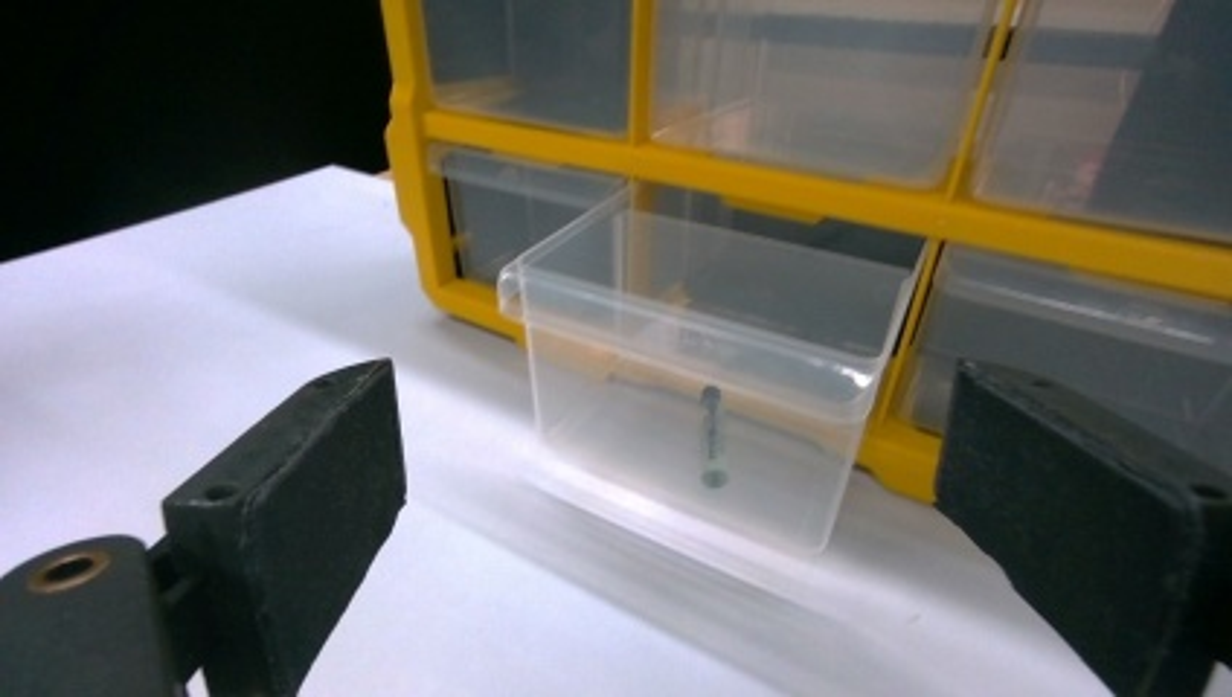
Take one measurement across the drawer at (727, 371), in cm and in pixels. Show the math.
True span ≈ 11.3 cm
Opposite edges: (500, 296), (863, 417)
Span in pixels = √((863 − 500)² + (417 − 296)²) = 383 px
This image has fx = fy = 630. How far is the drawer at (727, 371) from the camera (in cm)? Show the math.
Distance from the camera = focal length × true span ÷ span in pixels = 630 × 11.3 ÷ 383 = 18.6 cm
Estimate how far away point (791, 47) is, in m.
0.22
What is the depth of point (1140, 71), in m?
0.17
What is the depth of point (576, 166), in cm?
27.7
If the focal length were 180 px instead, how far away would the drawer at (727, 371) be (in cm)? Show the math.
Distance from the camera = focal length × true span ÷ span in pixels = 180 × 11.3 ÷ 383 = 5.3 cm
